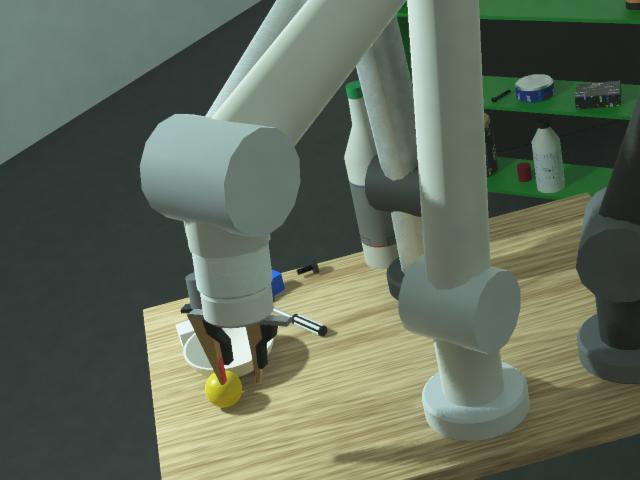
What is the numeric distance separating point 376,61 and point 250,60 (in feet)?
0.74

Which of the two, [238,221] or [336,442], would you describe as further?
[336,442]

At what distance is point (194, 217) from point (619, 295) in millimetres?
630

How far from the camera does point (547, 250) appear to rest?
1.93 meters

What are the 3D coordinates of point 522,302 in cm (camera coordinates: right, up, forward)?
(29.5, -9.1, 181.7)

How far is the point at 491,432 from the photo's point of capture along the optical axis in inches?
61.16

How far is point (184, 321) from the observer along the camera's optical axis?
6.418 ft

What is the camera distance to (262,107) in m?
1.18

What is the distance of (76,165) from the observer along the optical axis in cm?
462.1

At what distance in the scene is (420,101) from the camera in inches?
56.12

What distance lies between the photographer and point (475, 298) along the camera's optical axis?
4.820 ft

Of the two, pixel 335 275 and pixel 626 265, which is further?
pixel 335 275

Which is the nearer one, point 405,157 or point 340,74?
point 340,74

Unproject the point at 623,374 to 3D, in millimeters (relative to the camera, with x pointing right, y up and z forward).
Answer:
(388, -172, 1595)

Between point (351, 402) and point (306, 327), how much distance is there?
0.653ft

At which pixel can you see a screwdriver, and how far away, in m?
(305,323), 1.853 m

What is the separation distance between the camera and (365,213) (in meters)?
1.94

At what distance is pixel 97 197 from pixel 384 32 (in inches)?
110.53
